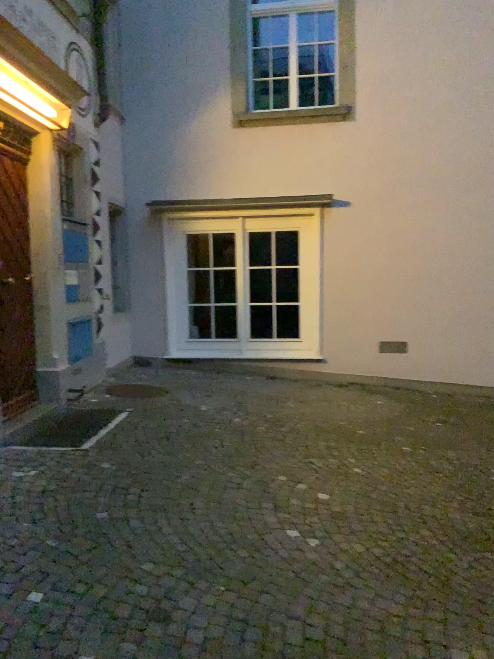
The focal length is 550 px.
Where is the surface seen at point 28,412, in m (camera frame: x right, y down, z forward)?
(-1.86, 0.77, 4.68)

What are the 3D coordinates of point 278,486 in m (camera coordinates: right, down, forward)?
(0.21, 1.06, 3.52)

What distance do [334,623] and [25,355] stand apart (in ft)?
11.7

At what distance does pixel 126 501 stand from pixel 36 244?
2597 millimetres

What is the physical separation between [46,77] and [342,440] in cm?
377

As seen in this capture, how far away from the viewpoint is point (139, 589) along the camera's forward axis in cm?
238

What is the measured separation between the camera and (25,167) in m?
4.62

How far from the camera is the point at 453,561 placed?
2799 mm

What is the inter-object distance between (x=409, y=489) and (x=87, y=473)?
6.92 feet

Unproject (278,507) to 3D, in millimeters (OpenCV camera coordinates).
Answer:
(189, 1093, 3234)

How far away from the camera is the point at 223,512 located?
3.12m

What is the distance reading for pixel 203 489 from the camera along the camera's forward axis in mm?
3391

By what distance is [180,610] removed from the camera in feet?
7.46

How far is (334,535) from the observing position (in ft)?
9.72

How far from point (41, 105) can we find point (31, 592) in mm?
3658

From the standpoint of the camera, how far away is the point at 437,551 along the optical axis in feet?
9.47

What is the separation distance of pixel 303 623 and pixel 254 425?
2.50 meters

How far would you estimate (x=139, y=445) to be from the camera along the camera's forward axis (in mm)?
4039
